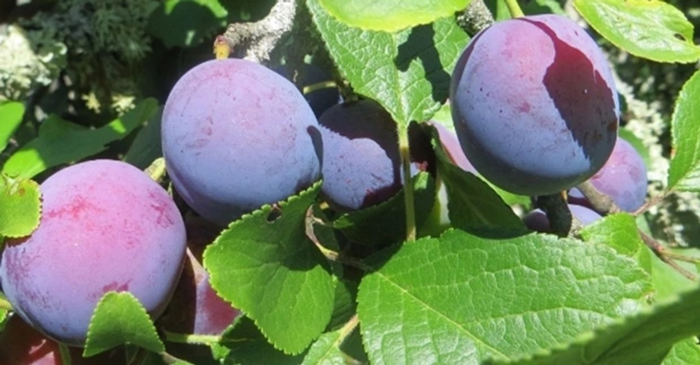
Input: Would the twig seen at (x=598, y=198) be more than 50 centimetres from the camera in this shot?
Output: no
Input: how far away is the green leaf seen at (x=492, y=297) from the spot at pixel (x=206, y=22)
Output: About 16.6 centimetres, straight-line.
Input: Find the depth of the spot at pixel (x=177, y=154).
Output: It's roughly 29.9 centimetres from the lens.
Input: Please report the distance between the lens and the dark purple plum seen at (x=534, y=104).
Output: Somewhere near 29.8 centimetres.
